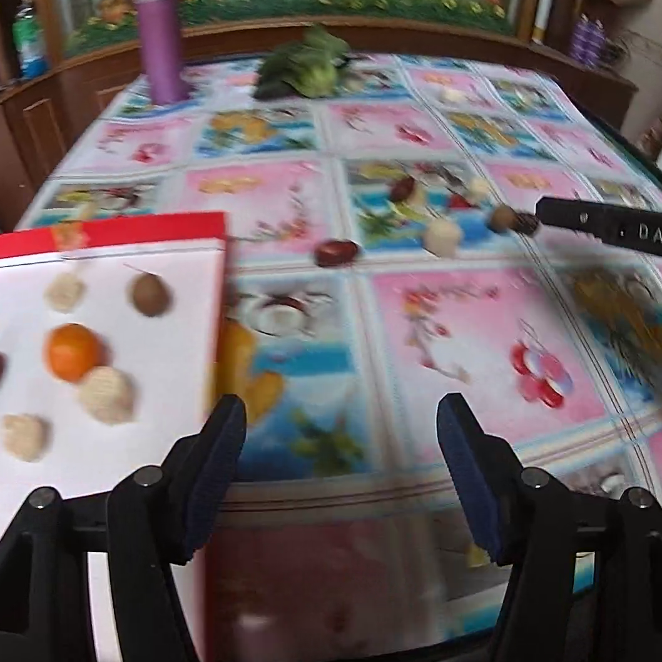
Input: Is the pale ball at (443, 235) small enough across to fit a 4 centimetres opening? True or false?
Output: true
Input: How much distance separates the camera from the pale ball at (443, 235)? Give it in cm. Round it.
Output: 26 centimetres
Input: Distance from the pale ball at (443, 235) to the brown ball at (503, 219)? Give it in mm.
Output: 64 millimetres
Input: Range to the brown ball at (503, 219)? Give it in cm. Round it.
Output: 28 centimetres
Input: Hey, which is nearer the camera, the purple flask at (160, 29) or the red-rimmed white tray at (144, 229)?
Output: the red-rimmed white tray
